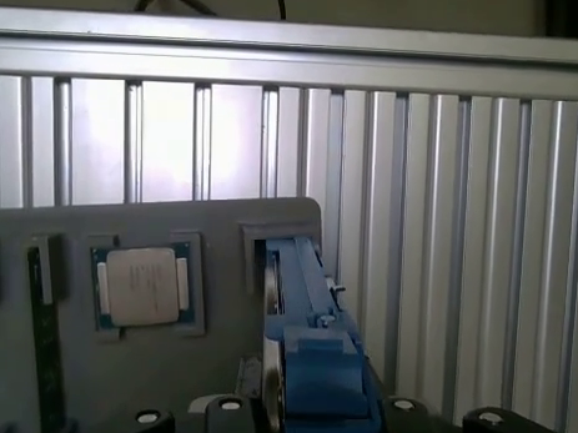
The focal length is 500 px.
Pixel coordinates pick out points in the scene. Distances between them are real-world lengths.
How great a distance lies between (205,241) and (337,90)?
0.390ft

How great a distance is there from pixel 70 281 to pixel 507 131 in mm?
275

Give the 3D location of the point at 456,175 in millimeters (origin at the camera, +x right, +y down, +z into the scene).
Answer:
(104, -26, 313)

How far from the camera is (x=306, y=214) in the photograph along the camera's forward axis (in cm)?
28.8

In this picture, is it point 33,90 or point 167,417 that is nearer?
point 167,417

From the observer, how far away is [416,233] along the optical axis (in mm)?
308

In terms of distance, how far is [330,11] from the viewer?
105.5 cm

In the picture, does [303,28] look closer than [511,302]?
Yes

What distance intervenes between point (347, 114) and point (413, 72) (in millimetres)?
48

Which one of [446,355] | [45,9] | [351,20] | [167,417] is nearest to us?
[167,417]

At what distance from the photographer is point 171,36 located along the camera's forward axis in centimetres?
27.5

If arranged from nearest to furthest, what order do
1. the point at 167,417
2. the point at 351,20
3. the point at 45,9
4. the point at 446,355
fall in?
the point at 167,417, the point at 45,9, the point at 446,355, the point at 351,20

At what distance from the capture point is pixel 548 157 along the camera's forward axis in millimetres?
319

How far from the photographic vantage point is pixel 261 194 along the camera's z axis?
291mm

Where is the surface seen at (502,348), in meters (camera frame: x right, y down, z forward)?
(0.138, 0.086, 0.322)

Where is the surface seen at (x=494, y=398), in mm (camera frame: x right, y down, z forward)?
(134, 119, 322)

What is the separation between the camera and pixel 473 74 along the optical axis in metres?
0.307

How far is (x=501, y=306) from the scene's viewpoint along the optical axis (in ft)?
1.049

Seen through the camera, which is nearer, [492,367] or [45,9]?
[45,9]

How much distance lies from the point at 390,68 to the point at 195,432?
24.8 cm

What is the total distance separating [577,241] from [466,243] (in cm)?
7.7

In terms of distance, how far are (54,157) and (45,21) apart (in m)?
0.074

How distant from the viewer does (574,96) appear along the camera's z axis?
318 mm
